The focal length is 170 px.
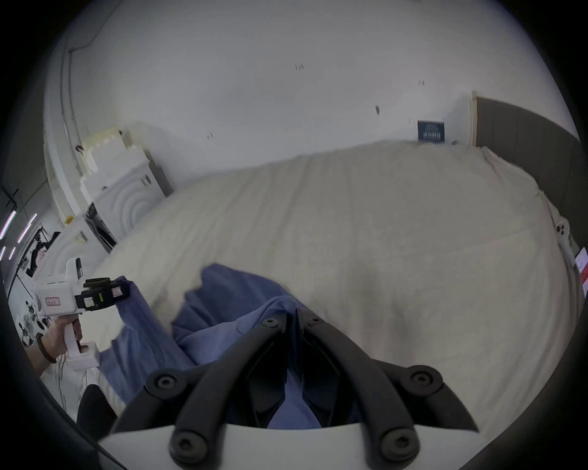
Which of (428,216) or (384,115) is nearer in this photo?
(428,216)

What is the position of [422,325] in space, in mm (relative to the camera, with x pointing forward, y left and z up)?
(153, -153, -107)

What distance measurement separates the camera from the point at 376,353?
0.15m

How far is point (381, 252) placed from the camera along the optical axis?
0.25 meters

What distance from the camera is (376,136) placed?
2.450 feet

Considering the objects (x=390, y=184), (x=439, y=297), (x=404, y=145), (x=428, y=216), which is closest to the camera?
(x=439, y=297)

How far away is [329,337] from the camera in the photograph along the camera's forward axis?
2.78 inches

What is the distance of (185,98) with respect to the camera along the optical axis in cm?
73.9

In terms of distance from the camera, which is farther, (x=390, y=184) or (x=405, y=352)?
(x=390, y=184)

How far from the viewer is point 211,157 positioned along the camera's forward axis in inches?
39.85

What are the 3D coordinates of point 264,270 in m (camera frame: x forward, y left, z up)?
(0.286, 0.050, -0.059)

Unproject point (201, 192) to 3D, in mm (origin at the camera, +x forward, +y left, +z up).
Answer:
(791, 472, 220)

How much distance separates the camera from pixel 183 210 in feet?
2.13

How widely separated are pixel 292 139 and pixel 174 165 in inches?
38.12

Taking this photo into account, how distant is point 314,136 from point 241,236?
0.73 meters

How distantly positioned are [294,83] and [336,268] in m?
0.91

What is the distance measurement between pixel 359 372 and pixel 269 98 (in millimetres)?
1034

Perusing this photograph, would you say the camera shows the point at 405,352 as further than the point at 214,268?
No

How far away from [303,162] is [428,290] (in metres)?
0.67

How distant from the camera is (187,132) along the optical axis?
0.91 m

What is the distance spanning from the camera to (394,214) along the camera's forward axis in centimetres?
30.4

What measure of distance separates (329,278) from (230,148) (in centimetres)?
102.8

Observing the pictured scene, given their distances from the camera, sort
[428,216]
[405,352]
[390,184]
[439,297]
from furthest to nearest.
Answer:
[390,184] > [428,216] > [439,297] > [405,352]
